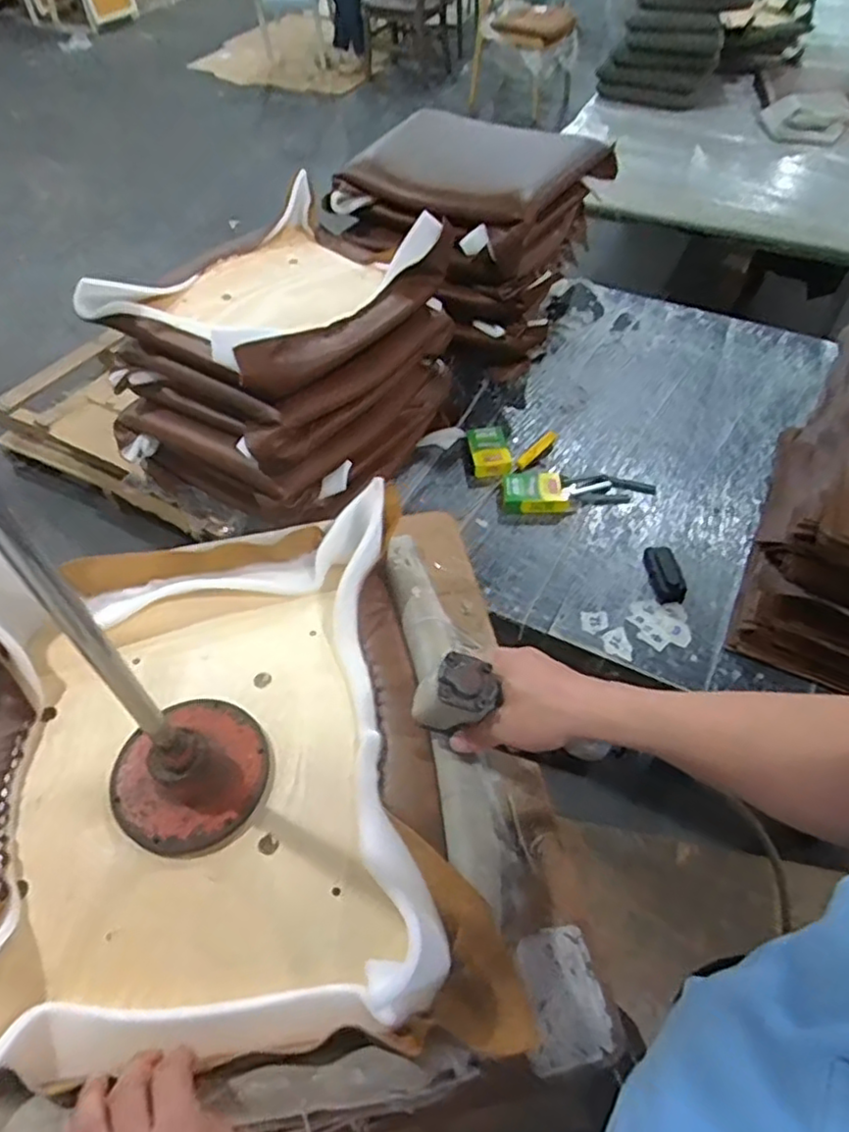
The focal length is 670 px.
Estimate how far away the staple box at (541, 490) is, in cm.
131.2
